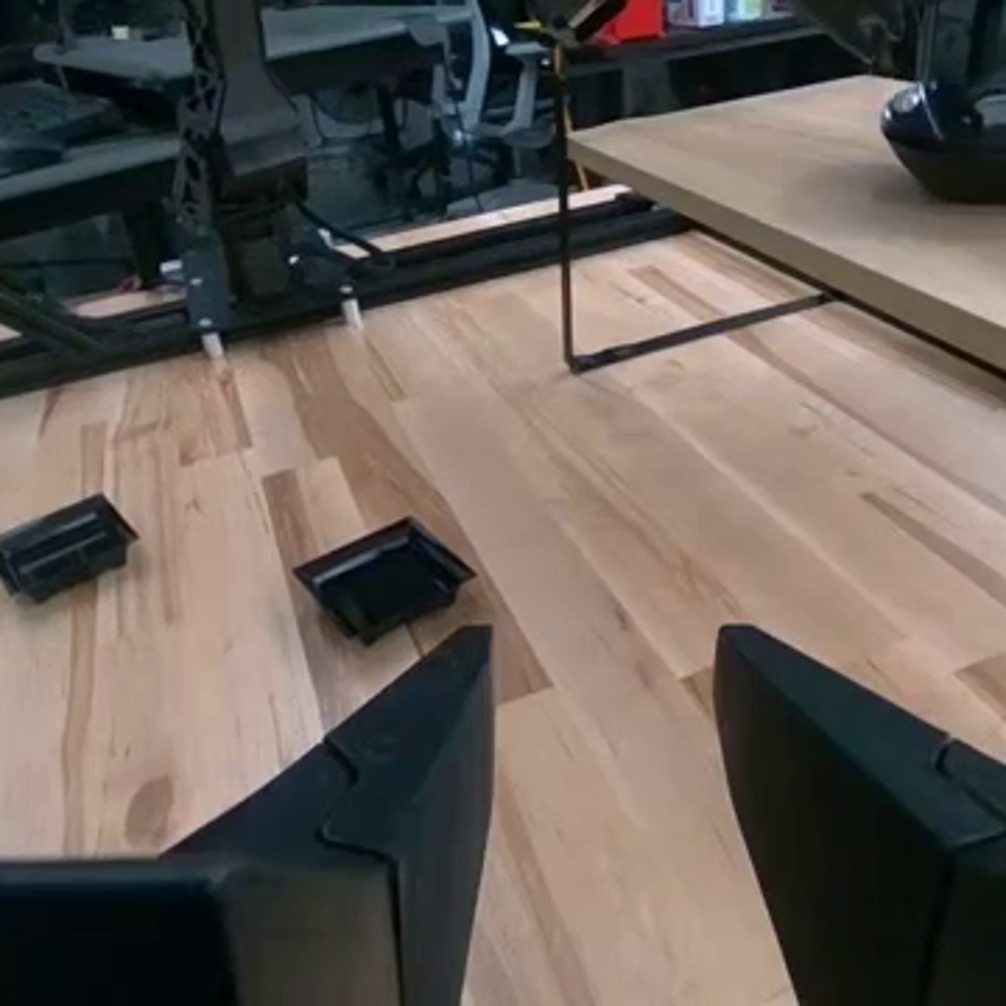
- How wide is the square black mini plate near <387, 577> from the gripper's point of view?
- Close to 2.3 in.
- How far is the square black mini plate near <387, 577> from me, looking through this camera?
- Looks like 15.9 in.
